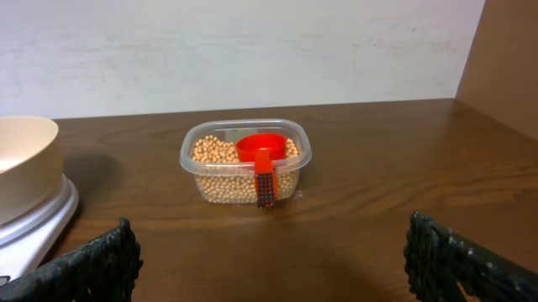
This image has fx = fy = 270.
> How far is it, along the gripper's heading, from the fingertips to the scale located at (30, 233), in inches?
5.7in
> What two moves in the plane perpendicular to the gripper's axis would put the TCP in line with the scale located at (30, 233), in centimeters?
left by 24.5cm, down by 12.5cm
